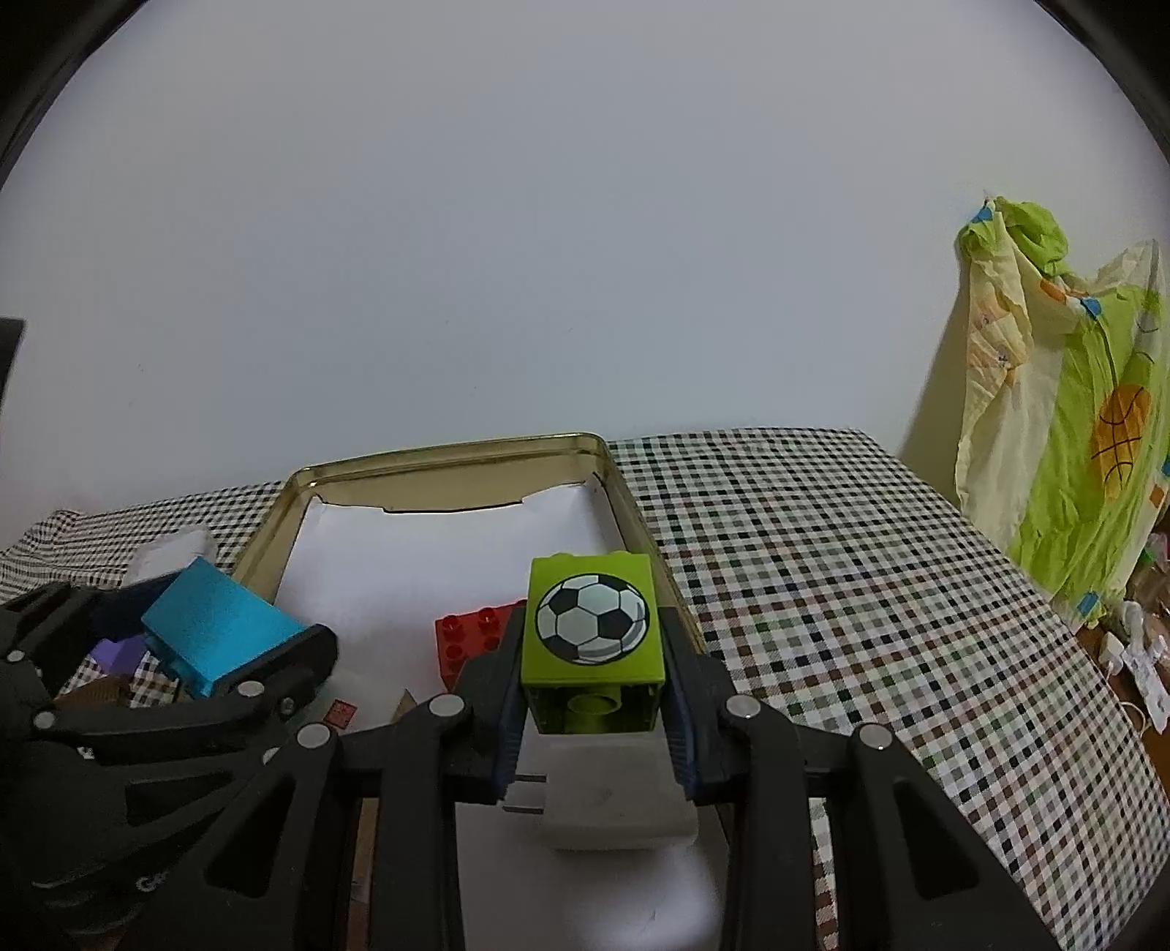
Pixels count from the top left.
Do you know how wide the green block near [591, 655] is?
3.0 cm
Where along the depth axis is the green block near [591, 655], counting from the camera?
9.3 cm
